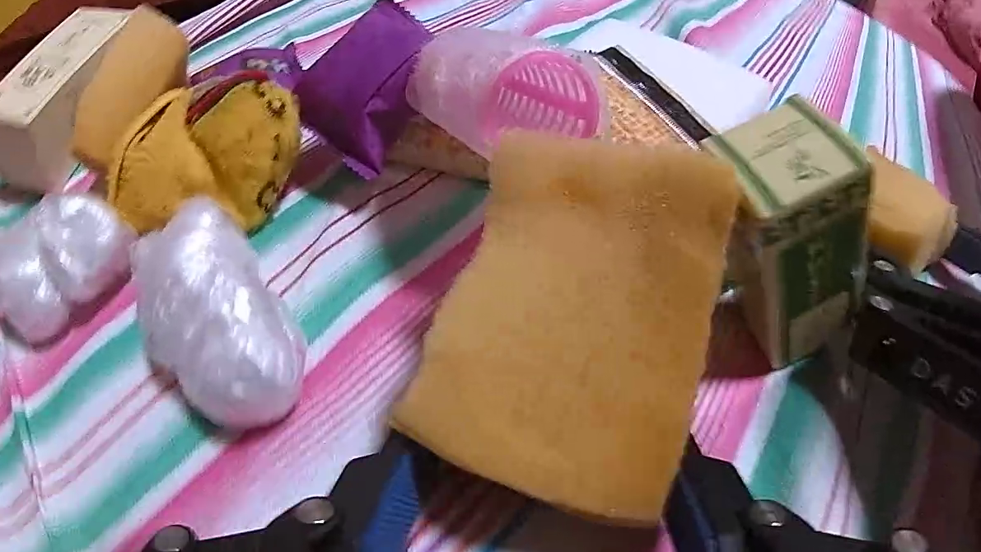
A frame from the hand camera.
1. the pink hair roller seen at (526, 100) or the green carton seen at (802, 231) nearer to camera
the green carton
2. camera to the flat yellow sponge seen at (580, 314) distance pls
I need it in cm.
around 9.7 cm
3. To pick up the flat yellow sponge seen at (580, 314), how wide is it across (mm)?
around 51 mm
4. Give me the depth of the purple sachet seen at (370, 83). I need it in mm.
around 153 mm
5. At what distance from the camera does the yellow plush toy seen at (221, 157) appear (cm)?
around 13.7 cm
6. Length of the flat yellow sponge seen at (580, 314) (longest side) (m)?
around 0.072 m
